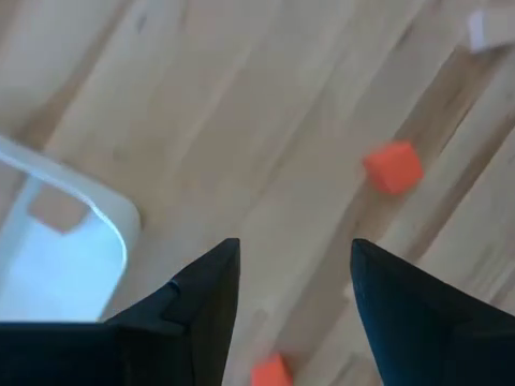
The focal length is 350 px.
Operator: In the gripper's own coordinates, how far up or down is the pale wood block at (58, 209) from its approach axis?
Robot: The up/down move of the end effector in its own frame that lines it up with the pale wood block at (58, 209) is 35 millimeters down.
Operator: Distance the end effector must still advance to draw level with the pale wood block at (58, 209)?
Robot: The pale wood block at (58, 209) is 125 millimeters ahead.
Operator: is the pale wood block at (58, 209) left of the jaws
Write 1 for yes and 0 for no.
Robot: 1
